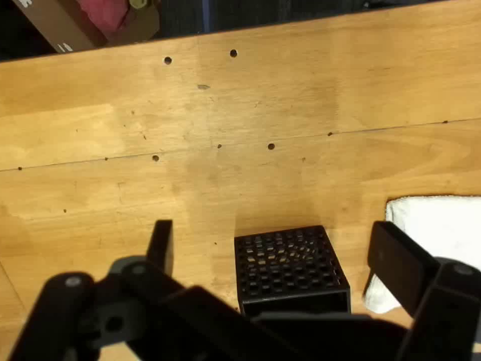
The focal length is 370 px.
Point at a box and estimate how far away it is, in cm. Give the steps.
Position in the image: (289, 263)
Opposite edges: (236, 273), (341, 268)
Apparent size = sqrt((341 - 236)^2 + (273 - 268)^2) = 105 px
True size: about 13.6 cm
Distance from the camera = focal length * true size / apparent size = 370 * 13.6 / 105 = 47.9 cm
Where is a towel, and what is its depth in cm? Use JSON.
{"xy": [458, 235], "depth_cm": 54.6}
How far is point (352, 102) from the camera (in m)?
0.469
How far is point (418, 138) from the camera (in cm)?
48.6
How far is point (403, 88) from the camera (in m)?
0.457
